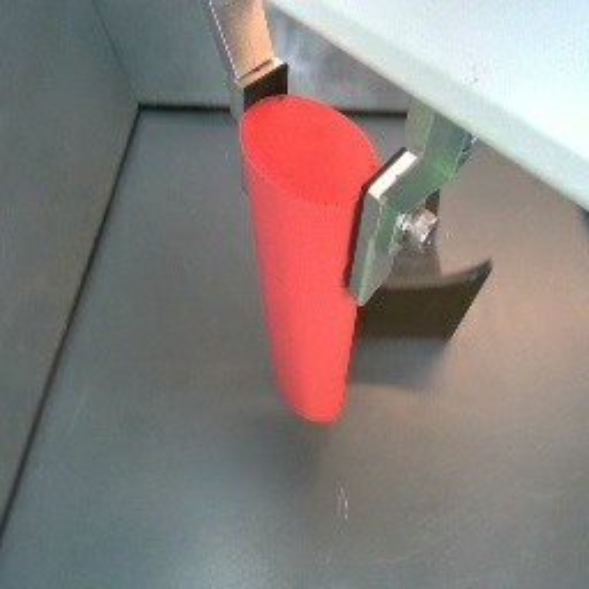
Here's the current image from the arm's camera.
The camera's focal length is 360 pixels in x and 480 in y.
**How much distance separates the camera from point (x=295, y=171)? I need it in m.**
0.132 meters.

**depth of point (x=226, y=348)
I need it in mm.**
302 millimeters.

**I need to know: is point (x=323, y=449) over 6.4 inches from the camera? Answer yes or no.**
Yes.

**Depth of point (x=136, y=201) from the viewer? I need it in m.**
0.372 meters.

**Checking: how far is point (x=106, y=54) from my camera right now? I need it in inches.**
16.0 inches.

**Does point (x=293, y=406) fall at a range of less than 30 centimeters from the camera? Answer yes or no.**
Yes.

